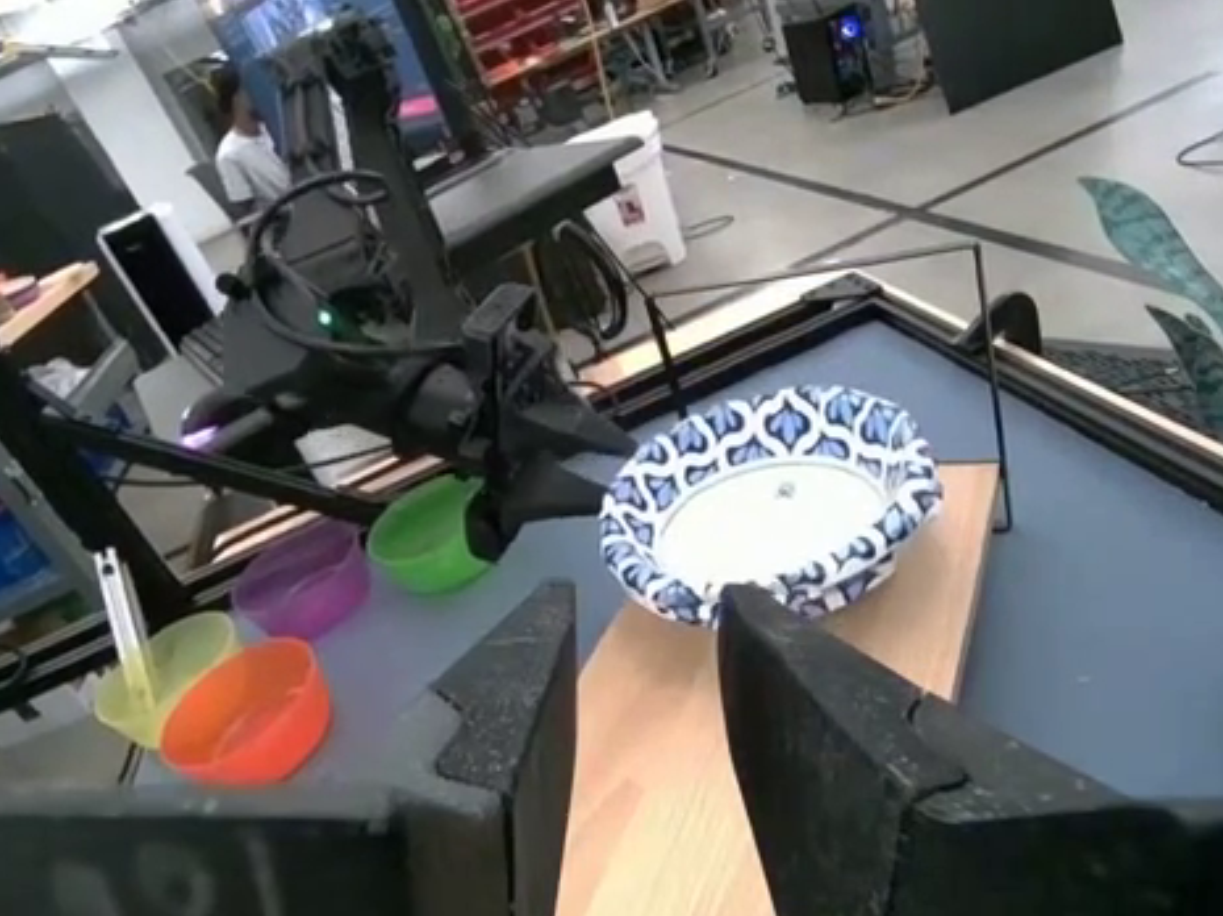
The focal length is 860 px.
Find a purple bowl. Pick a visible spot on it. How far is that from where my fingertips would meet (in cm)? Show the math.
Where the fingertips would meet: at (652, 627), depth: about 10.9 cm
Purple bowl: at (301, 588), depth: about 76.8 cm
Forward = object depth - fingertip depth = 76.8 - 10.9 = 65.9 cm
Right of the fingertips: about -25.0 cm
Down from the fingertips: about 7.7 cm
Distance = sqrt(forward^2 + right^2 + down^2) = sqrt(65.9^2 + (-25.0)^2 + 7.7^2) = 70.9 cm
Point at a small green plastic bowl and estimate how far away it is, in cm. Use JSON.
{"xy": [416, 538], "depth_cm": 77.2}
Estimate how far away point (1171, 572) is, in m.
0.477
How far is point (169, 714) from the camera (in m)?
0.640
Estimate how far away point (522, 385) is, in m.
0.501
